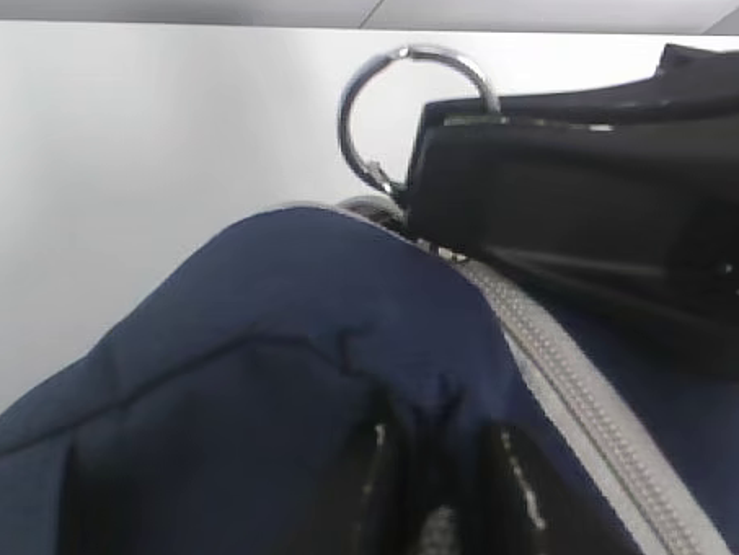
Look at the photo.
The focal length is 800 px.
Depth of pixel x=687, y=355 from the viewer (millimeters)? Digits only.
154
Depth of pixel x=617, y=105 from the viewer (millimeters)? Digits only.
151
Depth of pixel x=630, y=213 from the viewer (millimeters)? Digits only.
147
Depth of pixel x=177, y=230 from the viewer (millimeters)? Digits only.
346
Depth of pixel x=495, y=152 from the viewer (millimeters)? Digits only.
146
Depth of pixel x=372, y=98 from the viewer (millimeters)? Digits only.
444
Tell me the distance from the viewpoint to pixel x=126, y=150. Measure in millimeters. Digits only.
348
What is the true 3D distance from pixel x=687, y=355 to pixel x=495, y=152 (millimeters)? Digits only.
55
